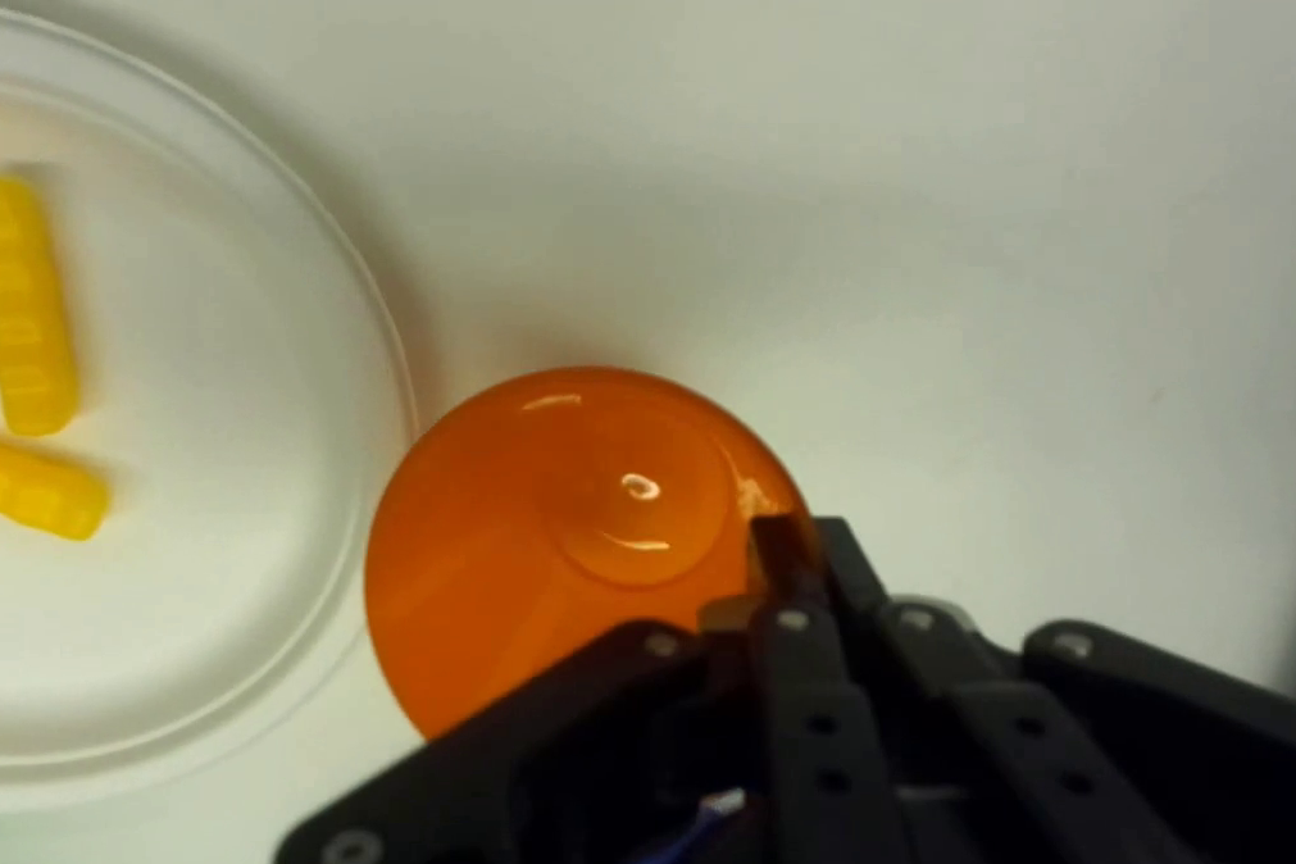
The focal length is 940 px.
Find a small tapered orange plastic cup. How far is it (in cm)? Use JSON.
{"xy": [551, 539], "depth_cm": 18.0}
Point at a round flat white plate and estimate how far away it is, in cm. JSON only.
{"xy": [217, 539], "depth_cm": 23.0}
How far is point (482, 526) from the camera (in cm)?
17.9
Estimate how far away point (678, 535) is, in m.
0.18
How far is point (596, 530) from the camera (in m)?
0.18
